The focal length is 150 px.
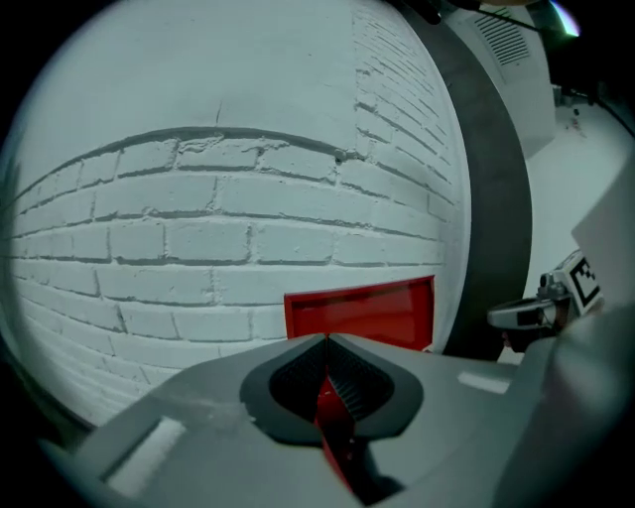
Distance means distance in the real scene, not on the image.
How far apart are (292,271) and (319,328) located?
0.339 ft

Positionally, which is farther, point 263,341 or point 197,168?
point 263,341

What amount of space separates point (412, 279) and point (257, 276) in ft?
1.050

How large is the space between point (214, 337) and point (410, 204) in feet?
1.434

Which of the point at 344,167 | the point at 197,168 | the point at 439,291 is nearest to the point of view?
the point at 197,168

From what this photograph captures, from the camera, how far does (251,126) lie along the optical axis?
0.525 feet

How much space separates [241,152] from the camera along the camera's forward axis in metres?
0.166

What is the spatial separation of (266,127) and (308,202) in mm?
128

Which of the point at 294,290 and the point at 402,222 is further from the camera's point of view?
the point at 402,222

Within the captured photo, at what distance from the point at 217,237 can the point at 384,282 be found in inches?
11.54

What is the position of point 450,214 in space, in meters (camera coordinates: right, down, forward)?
(0.388, -0.121, 0.355)

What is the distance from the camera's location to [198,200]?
15.7 cm

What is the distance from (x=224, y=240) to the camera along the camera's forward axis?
17.7 centimetres

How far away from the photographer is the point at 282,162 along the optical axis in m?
0.188

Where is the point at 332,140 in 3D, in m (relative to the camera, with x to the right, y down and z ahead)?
(0.020, -0.183, 0.203)

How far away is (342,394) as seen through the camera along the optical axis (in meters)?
0.079

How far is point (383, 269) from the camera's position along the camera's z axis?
277 mm

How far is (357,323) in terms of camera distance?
0.242 m

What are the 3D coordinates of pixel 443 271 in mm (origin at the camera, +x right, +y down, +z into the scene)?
(359, 47, 366)

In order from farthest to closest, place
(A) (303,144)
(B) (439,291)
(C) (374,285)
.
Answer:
1. (B) (439,291)
2. (C) (374,285)
3. (A) (303,144)

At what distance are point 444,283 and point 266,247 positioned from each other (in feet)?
1.639

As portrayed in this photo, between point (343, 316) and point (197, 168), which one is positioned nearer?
point (197, 168)

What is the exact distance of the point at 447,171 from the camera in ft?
1.106
